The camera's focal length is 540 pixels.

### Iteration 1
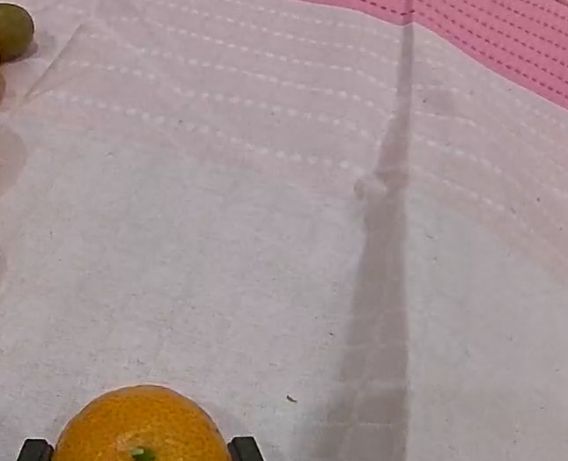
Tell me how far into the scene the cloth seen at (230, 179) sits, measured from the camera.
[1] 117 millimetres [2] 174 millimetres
[2] 174 millimetres

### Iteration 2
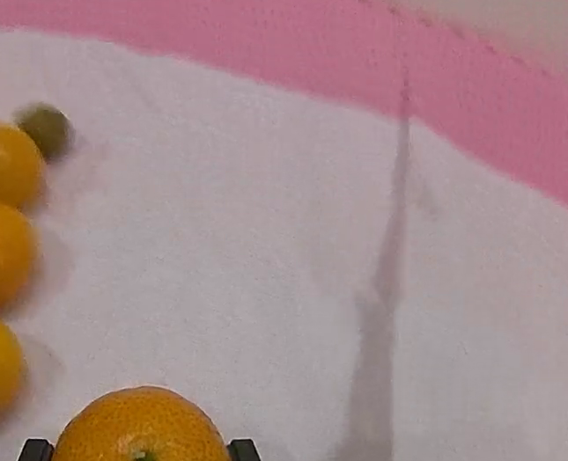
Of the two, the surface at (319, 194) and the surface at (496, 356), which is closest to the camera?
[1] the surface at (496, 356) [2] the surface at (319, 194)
[1] the surface at (496, 356)
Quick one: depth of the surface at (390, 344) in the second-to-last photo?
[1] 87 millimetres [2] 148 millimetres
[2] 148 millimetres
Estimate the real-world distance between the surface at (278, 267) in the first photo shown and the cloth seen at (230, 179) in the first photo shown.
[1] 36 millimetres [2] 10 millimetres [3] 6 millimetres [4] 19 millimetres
[1] 36 millimetres
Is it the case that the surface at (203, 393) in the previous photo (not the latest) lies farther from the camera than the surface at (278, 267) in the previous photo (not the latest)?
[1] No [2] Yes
[1] No
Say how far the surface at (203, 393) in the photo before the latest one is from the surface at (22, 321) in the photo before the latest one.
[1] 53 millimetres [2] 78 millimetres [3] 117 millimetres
[1] 53 millimetres
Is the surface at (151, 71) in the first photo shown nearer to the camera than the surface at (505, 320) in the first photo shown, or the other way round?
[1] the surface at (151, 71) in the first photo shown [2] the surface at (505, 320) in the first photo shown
[2] the surface at (505, 320) in the first photo shown
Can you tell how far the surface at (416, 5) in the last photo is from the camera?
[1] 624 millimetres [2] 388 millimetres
[2] 388 millimetres
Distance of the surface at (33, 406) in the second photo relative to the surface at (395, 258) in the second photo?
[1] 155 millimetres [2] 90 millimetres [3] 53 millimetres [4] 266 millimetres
[1] 155 millimetres
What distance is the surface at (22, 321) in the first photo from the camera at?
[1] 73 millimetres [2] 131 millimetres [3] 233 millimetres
[2] 131 millimetres
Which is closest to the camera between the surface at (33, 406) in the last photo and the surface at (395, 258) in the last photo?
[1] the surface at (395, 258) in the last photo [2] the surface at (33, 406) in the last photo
[2] the surface at (33, 406) in the last photo
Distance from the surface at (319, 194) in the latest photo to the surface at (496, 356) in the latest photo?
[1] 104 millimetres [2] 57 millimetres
[1] 104 millimetres
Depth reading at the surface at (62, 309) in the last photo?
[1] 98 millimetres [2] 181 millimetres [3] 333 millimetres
[2] 181 millimetres
